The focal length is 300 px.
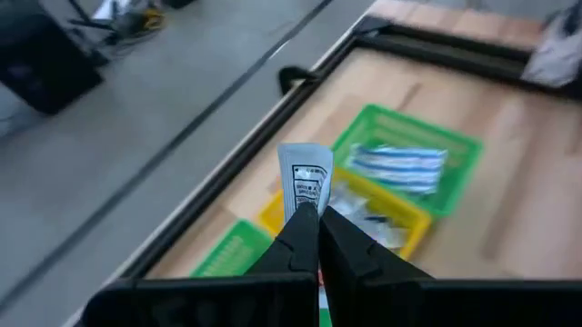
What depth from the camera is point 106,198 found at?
1.62 meters

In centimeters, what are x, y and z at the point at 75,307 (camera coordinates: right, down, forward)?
(-96.7, 62.5, 128.9)

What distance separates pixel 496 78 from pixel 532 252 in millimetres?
279

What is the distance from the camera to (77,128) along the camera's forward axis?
2036 millimetres

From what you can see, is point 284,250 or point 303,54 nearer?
point 284,250

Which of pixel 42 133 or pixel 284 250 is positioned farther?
pixel 42 133

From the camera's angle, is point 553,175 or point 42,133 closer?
point 553,175

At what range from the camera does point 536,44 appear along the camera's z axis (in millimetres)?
479

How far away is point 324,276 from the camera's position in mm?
89

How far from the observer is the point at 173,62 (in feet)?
7.56

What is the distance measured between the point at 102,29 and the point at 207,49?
1.01 m

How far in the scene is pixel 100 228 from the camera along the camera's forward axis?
151.1cm

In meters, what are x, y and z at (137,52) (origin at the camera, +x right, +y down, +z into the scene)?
(-1.330, -0.977, 2.495)

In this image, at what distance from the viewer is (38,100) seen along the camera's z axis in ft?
6.83

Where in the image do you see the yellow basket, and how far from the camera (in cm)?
(272, 212), 34.7 cm

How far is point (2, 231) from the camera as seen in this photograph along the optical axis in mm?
1621

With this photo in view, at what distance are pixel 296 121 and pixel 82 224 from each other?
159.5 centimetres

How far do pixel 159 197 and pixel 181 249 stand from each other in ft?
4.24
